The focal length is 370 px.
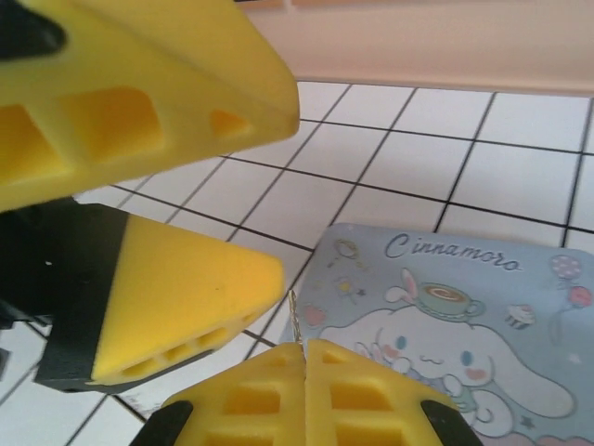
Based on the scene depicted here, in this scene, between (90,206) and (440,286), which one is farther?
(440,286)

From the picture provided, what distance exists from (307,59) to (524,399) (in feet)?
1.888

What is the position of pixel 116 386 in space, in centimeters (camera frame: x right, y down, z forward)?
(-5.8, 5.1, 11.6)

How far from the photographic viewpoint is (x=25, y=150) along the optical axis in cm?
4.7

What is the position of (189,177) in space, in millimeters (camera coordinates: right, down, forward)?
(-147, -69, 504)

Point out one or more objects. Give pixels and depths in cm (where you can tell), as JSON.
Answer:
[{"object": "key", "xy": [292, 321]}, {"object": "tiled table", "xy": [390, 158], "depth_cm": 42.5}, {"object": "cartoon box", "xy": [445, 307], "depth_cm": 21.6}]

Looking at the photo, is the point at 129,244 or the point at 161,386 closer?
the point at 129,244

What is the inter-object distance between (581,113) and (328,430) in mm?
479

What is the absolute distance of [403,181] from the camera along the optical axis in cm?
39.6

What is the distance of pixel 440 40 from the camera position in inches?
18.97

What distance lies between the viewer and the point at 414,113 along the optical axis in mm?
468

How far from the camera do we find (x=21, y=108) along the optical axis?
46mm

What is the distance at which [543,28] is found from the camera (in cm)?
41.6

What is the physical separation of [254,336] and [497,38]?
1.480 feet

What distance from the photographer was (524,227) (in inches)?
12.67

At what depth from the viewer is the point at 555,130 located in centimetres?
38.7

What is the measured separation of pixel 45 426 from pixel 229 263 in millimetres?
316

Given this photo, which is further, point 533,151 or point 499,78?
point 499,78
